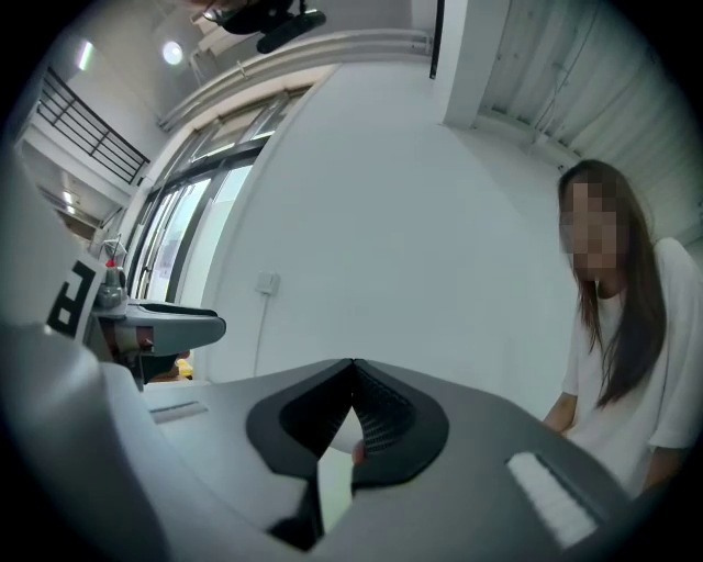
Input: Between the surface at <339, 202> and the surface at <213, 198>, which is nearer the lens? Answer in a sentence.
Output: The surface at <339, 202> sits closer.
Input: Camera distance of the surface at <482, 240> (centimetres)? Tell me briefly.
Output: Looks like 57.6 cm.
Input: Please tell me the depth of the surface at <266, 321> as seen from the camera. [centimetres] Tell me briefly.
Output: Maybe 59.9 cm.
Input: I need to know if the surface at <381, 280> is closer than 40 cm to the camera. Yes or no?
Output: No
